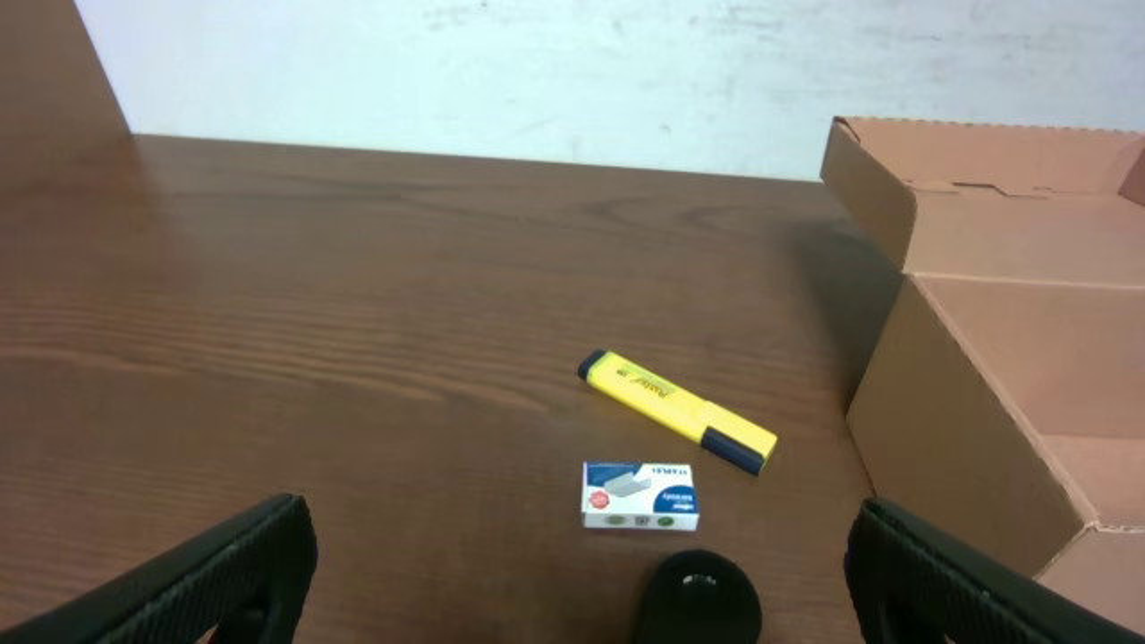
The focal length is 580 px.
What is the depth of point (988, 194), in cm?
36.5
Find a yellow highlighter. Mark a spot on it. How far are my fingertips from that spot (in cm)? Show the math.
Where the fingertips would meet: at (571, 528), depth ≈ 9.5 cm
Yellow highlighter: at (709, 426), depth ≈ 30.6 cm
Ahead = object depth − fingertip depth = 30.6 − 9.5 = 21.1 cm
Right of the fingertips ≈ 7.0 cm
Down from the fingertips ≈ 2.1 cm
Total distance = √(ahead² + right² + down²) = √(21.1² + 7.0² + 2.1²) = 22.3 cm
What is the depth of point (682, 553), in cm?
24.7
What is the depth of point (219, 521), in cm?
26.7
